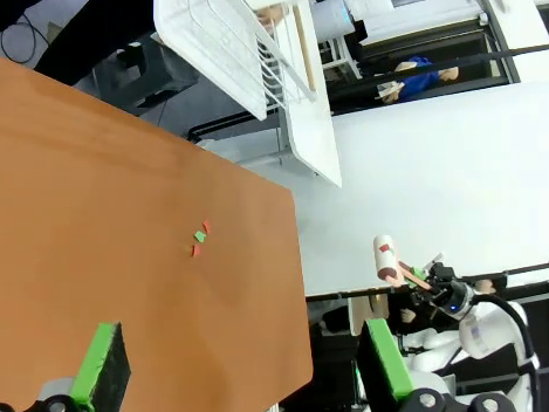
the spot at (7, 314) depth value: 39.8 cm
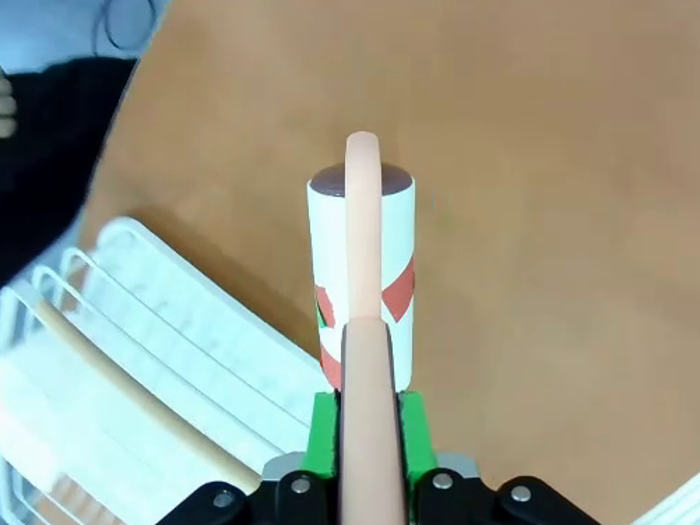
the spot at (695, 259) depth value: 31.5 cm
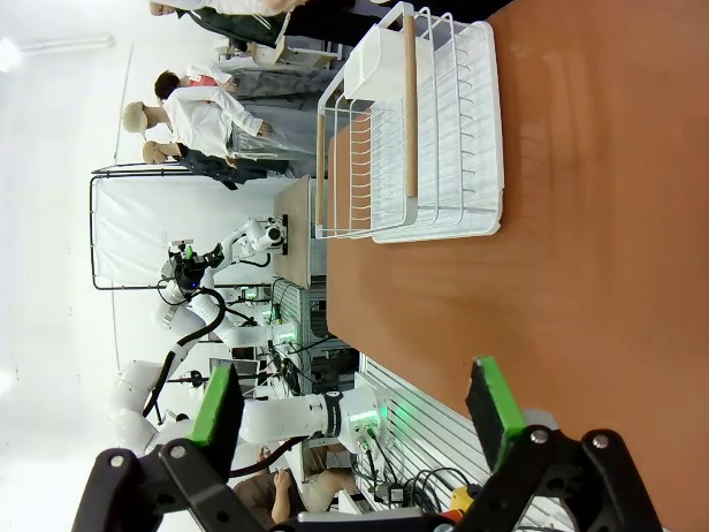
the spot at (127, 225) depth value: 300.2 cm
